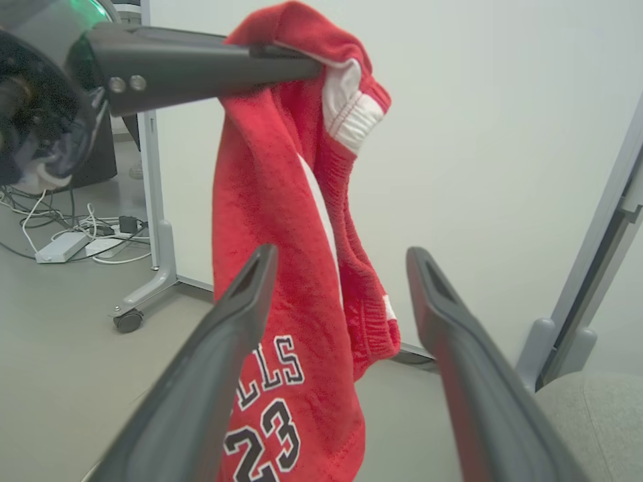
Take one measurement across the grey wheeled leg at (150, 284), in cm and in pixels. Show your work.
True size ≈ 26.2 cm
Edge pixels: (125, 332), (173, 241)
Size in pixels = sqrt((173 - 125)^2 + (332 - 241)^2) = 103 px
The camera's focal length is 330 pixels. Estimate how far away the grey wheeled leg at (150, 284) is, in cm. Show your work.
Distance from the camera = focal length * true size / size in pixels = 330 * 26.2 / 103 = 83.9 cm
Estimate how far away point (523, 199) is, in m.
0.611
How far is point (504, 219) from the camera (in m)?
0.633
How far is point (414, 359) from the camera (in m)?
0.845
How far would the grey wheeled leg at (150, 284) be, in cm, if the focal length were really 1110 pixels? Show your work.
Distance from the camera = focal length * true size / size in pixels = 1110 * 26.2 / 103 = 282.3 cm
